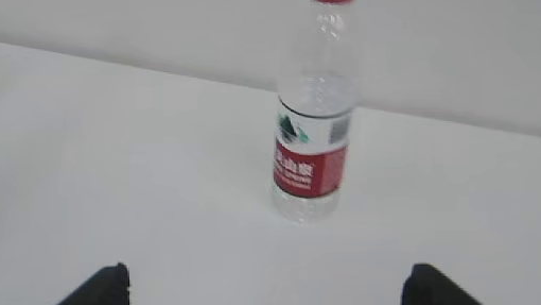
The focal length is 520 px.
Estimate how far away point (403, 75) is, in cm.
59.9
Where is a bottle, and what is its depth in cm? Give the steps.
Pixel: (318, 90)
Edges: (278, 92), (358, 96)
Size in pixels = √((358 − 278)² + (96 − 92)²) = 80 px
Physical size ≈ 6.0 cm
Depth = focal length × physical size ÷ size in pixels = 520 × 6.0 ÷ 80 = 39.0 cm
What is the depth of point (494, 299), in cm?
41.2
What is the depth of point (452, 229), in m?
0.466
